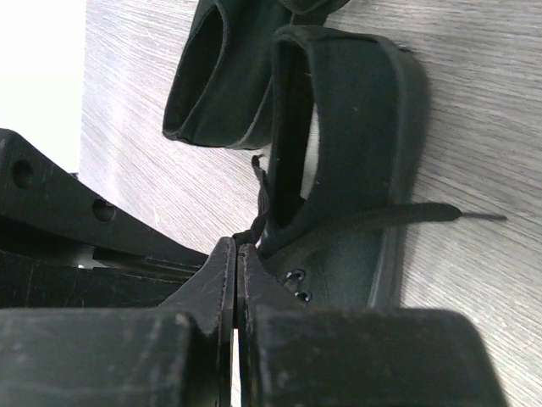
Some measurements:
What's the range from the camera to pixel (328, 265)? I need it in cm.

20.3 cm

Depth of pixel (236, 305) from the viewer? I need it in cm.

8.1 cm

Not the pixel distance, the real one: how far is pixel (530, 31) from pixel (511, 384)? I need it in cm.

15.7 cm

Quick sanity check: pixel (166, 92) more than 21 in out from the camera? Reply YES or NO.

NO

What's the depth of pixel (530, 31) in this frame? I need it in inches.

6.2 in

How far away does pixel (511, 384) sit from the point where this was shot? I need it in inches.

7.0 in

